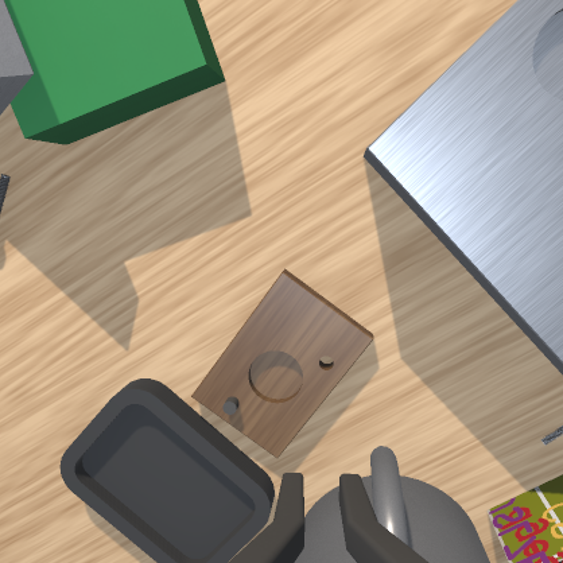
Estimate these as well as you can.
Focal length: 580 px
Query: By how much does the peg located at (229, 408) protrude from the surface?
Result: about 0.007 m
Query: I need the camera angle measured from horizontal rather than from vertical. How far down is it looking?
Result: about 79 deg
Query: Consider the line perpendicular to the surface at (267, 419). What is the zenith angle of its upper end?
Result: about 0 deg
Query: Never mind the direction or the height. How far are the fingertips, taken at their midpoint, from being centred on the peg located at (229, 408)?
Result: about 0.045 m
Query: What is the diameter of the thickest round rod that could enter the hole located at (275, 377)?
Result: about 0.024 m
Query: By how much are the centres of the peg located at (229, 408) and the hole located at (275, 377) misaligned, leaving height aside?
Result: about 0.023 m
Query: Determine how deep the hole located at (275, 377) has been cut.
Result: about 0.005 m
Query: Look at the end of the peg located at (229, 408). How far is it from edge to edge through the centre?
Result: about 0.006 m
